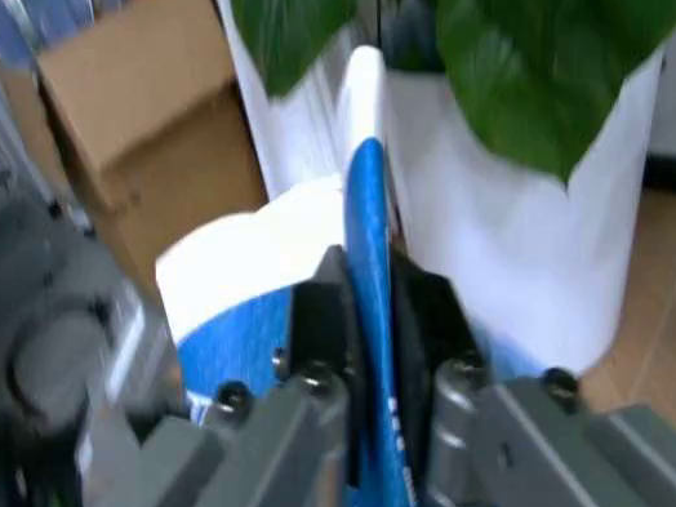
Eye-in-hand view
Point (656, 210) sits eighty-five centimetres from the camera.
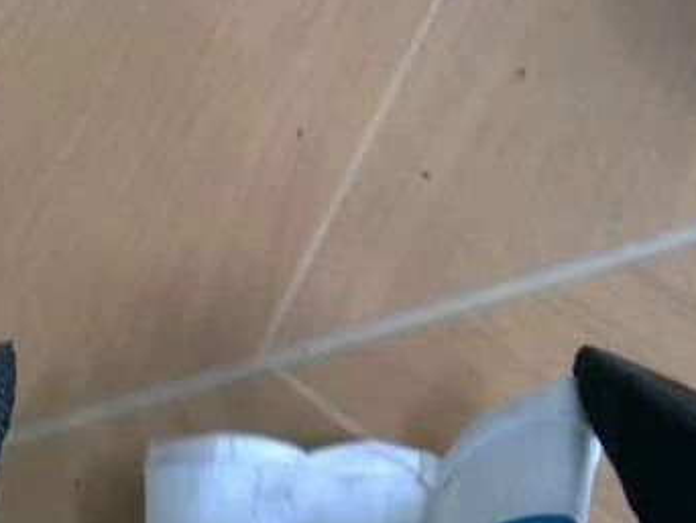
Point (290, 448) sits fifteen centimetres from the camera.
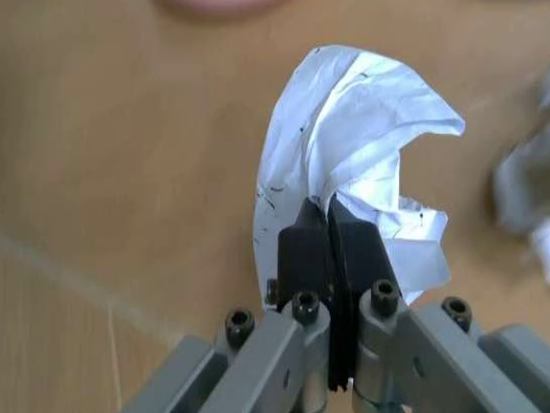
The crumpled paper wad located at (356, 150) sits thirteen centimetres from the camera.
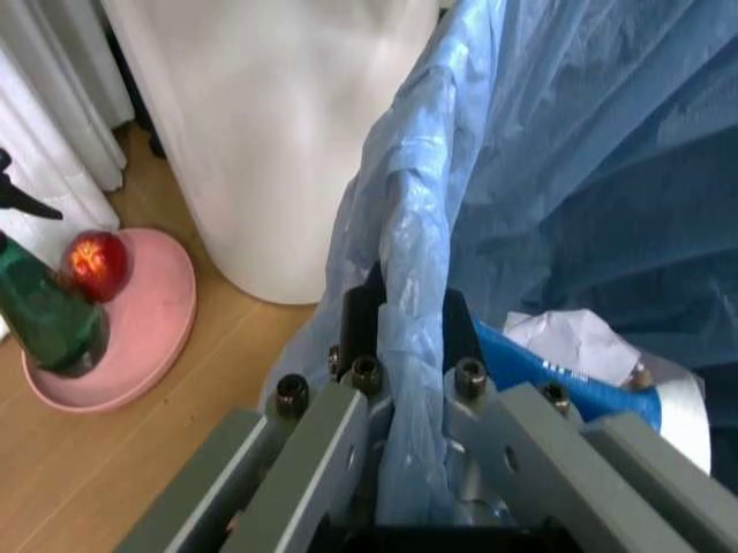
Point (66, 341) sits forty-five centimetres from the camera.
